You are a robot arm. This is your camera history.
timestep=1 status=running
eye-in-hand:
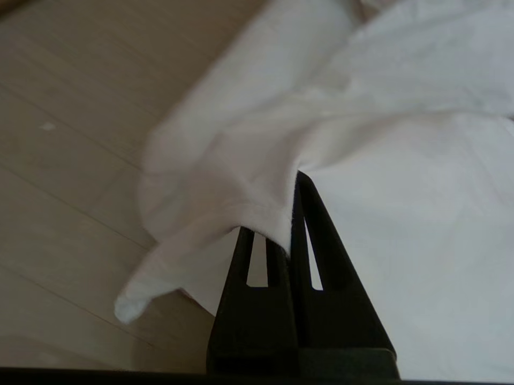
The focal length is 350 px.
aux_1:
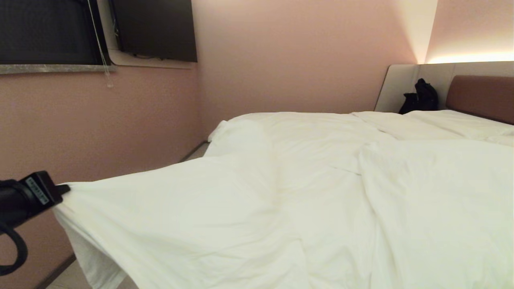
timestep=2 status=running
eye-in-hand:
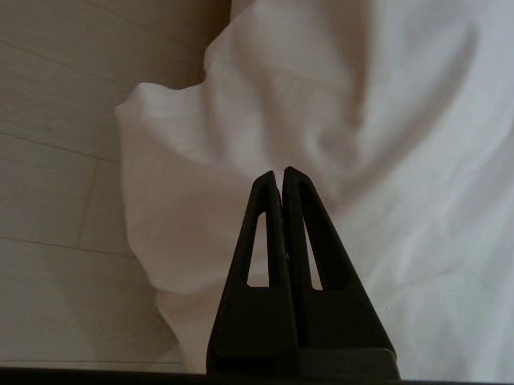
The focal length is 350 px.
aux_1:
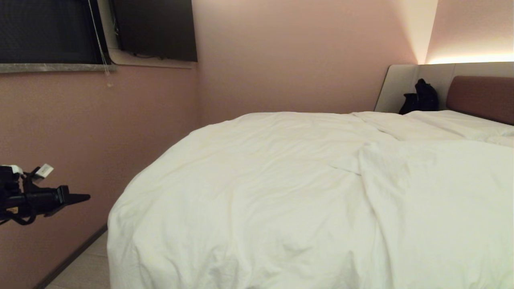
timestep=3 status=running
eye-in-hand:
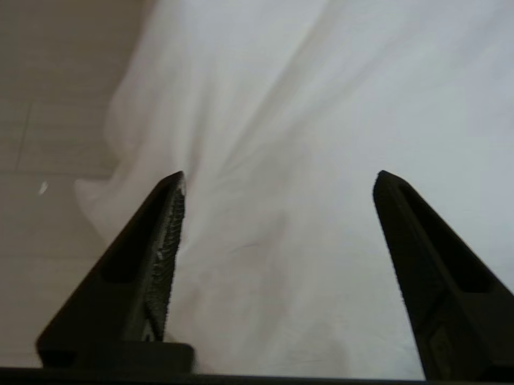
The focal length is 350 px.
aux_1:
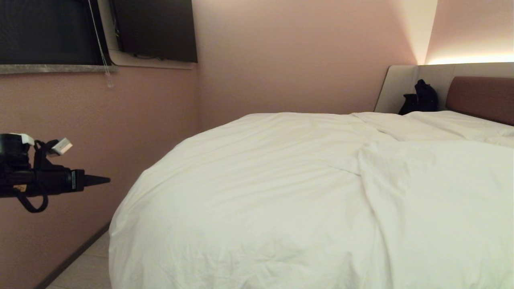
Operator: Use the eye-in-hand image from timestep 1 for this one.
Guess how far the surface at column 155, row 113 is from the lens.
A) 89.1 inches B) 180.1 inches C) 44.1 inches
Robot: C) 44.1 inches
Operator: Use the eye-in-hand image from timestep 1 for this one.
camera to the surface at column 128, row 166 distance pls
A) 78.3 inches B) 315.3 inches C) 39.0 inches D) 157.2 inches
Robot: C) 39.0 inches
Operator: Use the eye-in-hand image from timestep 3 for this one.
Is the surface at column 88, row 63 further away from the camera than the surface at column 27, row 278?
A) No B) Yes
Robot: B) Yes
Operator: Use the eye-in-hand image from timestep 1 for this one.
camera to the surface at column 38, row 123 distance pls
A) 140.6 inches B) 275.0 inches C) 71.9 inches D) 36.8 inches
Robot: D) 36.8 inches
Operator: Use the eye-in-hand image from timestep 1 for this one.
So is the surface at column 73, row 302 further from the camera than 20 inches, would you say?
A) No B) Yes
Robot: B) Yes
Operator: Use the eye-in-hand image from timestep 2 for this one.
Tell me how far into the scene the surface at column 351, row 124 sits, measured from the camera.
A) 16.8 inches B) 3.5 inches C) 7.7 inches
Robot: C) 7.7 inches
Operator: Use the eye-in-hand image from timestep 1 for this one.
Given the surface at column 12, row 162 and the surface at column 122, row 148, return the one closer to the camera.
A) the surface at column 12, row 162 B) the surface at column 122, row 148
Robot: A) the surface at column 12, row 162
